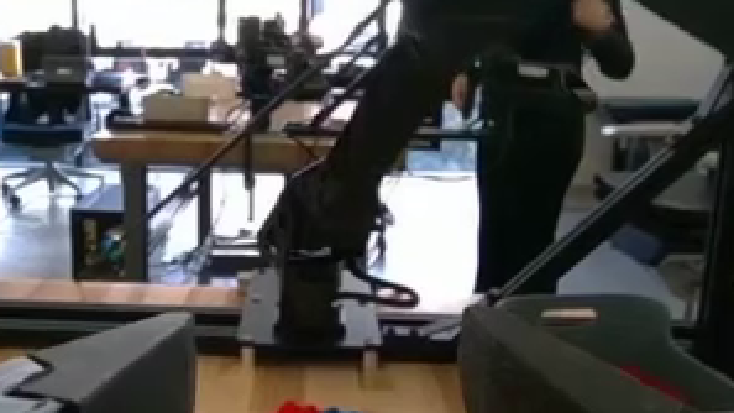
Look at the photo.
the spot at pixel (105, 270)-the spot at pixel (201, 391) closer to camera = The spot at pixel (201, 391)
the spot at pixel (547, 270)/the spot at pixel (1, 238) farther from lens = The spot at pixel (1, 238)
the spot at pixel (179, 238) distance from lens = 3.13 m
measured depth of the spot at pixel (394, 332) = 0.73 m
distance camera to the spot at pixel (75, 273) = 2.61 m
